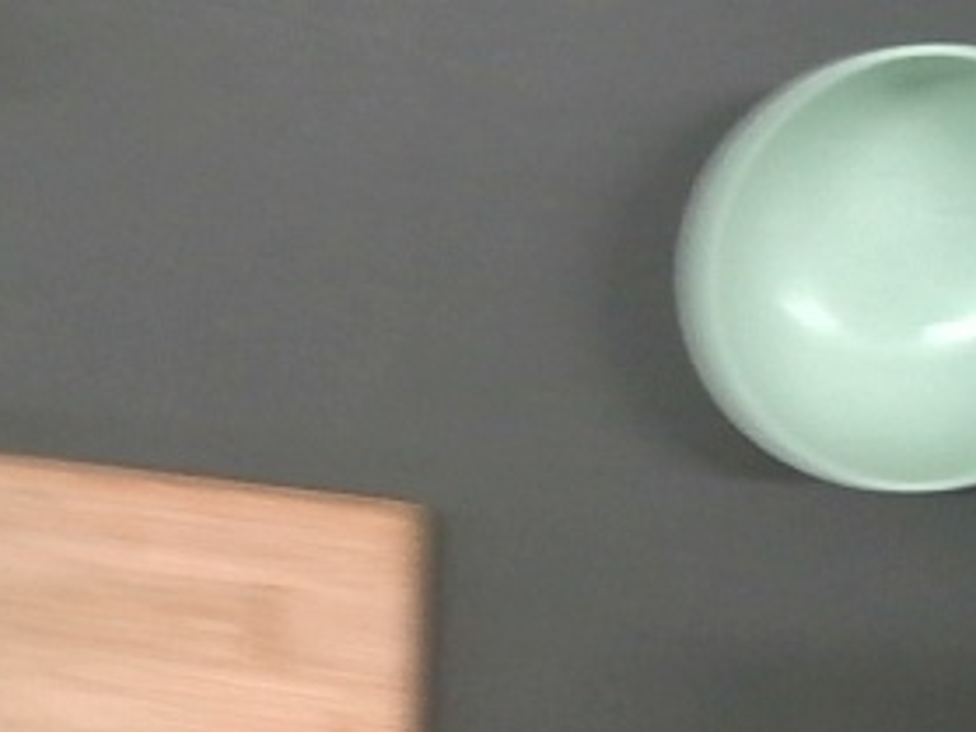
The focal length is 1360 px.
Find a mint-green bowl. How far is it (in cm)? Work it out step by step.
Location: (925, 267)
Opposite edges: (925, 47), (925, 492)
Span in pixels = 492 − 47 = 445 px
Physical span ≈ 13.5 cm
Distance from the camera = focal length × physical span ÷ span in pixels = 1360 × 13.5 ÷ 445 = 41.3 cm
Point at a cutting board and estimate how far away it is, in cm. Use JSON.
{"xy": [40, 712], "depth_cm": 56.0}
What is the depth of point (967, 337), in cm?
44.5
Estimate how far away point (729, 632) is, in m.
0.502
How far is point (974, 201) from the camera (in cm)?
43.4
